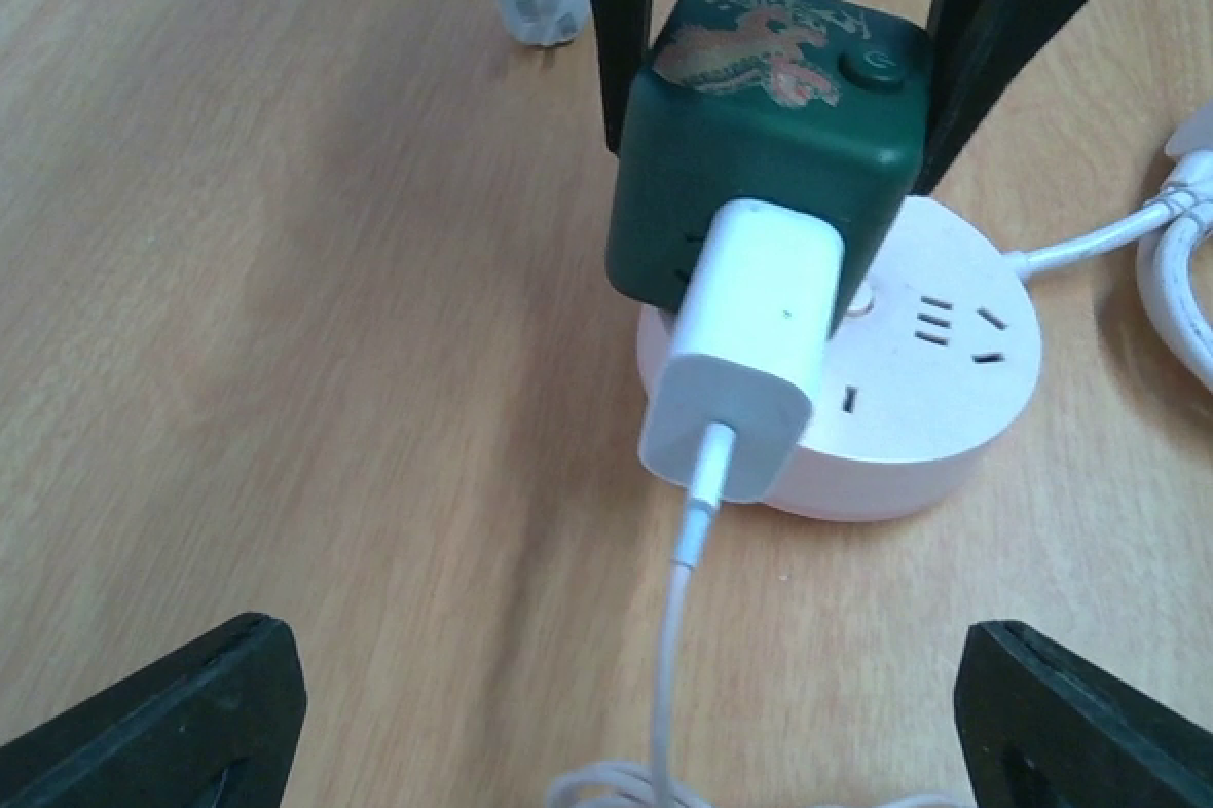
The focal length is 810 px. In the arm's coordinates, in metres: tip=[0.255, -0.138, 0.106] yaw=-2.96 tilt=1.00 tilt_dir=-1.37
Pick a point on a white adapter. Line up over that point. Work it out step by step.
White adapter: pixel (932, 354)
Where the gripper would land: (645, 760)
Gap right in the image ≈ 0.071 m
Gap up in the image ≈ 0.087 m
Image right, in the arm's axes = (cos(yaw), sin(yaw)) = (cos(-2.96), sin(-2.96)) = (-0.984, -0.181)
Image up, in the arm's axes = (-sin(yaw), cos(yaw)) = (0.181, -0.984)
Move = gap right * image right + gap up * image up = 0.071 * (-0.984, -0.181) + 0.087 * (0.181, -0.984) = (-0.054, -0.098) m
Target = tip + move = (0.255, -0.138) + (-0.054, -0.098) = (0.201, -0.236) m
Distance to move = sqrt((-0.054)^2 + (-0.098)^2) = 0.112 m
Lined up before the move (within 0.02 m)? 0.112 >= 0.02, so no
